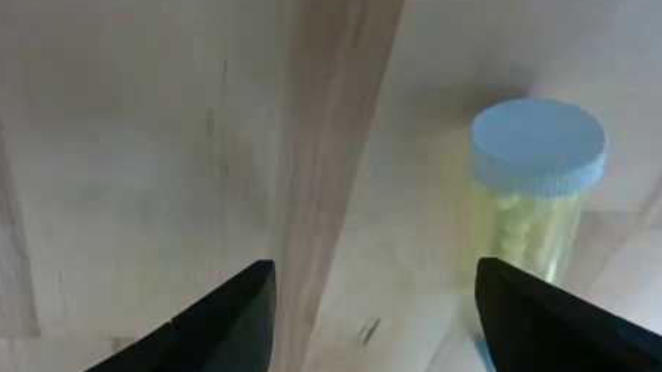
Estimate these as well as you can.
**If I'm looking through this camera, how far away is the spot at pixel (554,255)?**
approx. 12.5 cm

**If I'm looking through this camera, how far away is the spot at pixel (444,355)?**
approx. 15.7 cm

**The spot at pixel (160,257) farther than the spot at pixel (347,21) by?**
approx. 2.5 cm

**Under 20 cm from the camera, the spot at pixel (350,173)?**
yep

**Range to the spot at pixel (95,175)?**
approx. 9.9 cm

